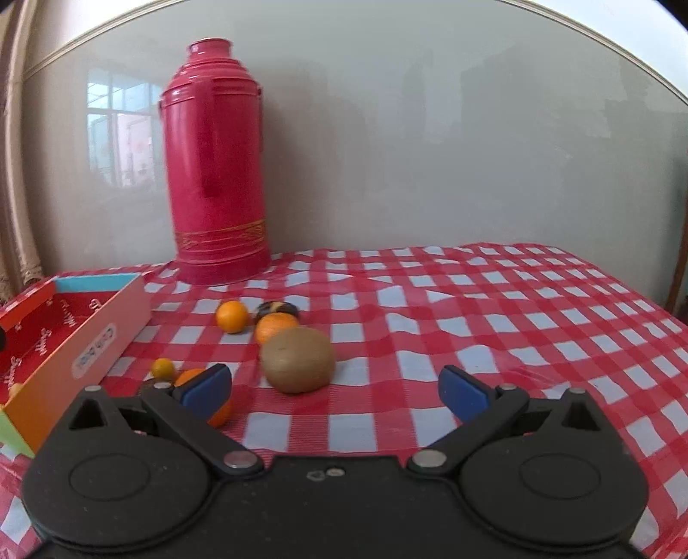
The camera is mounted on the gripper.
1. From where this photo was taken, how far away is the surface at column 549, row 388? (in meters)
0.207 meters
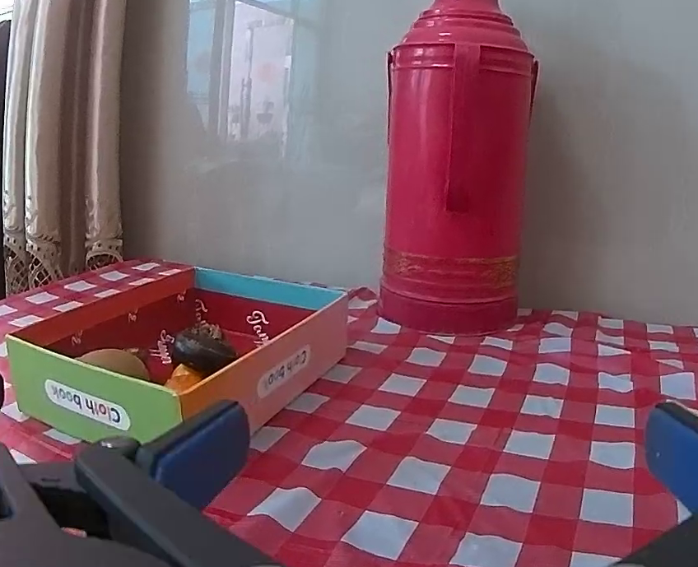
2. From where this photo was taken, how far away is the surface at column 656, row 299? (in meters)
0.658 meters
